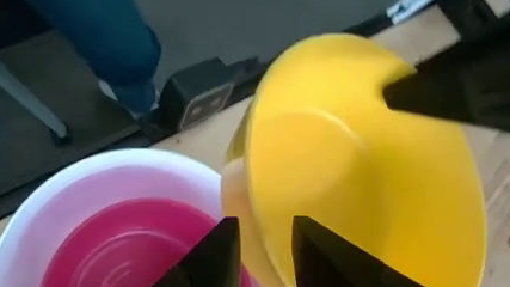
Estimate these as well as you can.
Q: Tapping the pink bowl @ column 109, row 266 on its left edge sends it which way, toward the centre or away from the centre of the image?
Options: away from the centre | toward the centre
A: toward the centre
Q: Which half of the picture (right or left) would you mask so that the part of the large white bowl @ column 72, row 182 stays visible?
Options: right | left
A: right
